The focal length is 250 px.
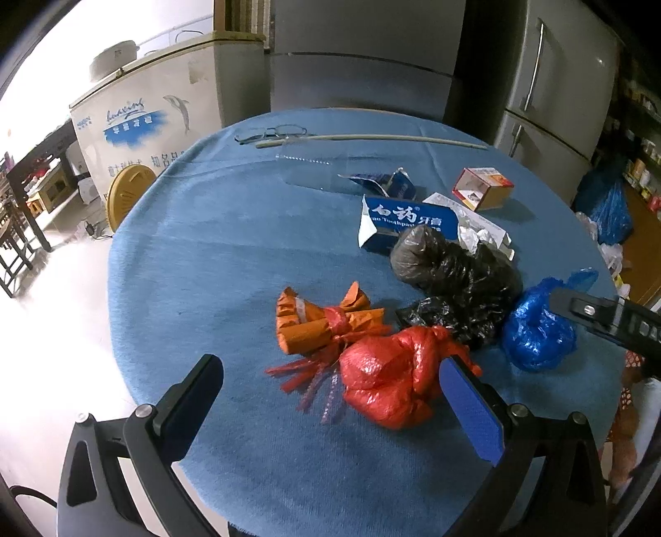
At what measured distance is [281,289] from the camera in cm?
19.7

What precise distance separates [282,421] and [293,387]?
0.023 meters

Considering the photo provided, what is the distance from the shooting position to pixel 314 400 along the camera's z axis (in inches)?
5.71

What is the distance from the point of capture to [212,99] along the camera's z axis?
0.693 meters

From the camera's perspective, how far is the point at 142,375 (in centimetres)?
14.0

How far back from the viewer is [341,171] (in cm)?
26.5

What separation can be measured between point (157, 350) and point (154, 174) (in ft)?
3.664

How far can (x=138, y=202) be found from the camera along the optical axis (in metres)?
0.256

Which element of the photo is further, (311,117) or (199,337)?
(311,117)

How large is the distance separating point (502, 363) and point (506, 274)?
72mm

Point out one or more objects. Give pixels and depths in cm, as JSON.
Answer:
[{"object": "round blue-clothed table", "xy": [207, 248], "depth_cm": 22.1}]

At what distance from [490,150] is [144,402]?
790mm

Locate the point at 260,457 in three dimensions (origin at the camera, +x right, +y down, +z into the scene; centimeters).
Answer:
(-4.1, 10.2, 11.9)

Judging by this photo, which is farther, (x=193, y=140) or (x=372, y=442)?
(x=193, y=140)

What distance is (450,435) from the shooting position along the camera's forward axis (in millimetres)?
131

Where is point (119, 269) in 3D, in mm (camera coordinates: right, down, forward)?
(-218, -14, 195)

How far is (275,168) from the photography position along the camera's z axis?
320 mm

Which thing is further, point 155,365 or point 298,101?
point 298,101
